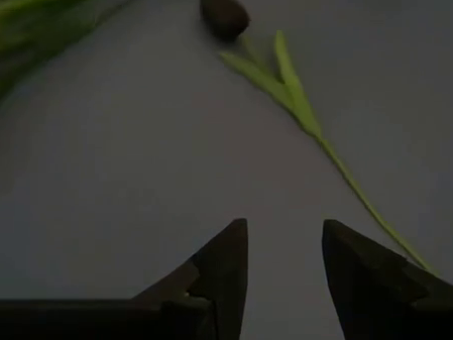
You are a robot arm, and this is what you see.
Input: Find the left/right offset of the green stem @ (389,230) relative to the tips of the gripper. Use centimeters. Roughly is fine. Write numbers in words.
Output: Right eleven centimetres.
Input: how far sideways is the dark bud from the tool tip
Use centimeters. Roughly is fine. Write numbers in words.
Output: Left four centimetres.
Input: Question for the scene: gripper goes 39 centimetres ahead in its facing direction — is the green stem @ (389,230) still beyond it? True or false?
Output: False.
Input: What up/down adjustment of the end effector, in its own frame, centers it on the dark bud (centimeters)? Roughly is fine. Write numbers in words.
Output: Up nine centimetres.
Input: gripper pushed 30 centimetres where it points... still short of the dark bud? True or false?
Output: False.
